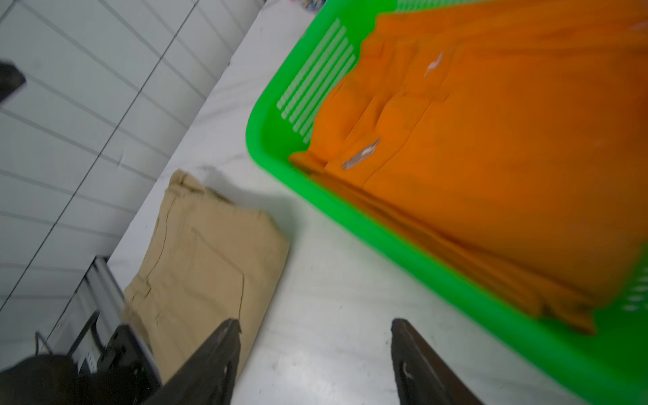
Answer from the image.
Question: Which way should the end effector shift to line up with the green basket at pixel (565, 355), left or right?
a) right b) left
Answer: a)

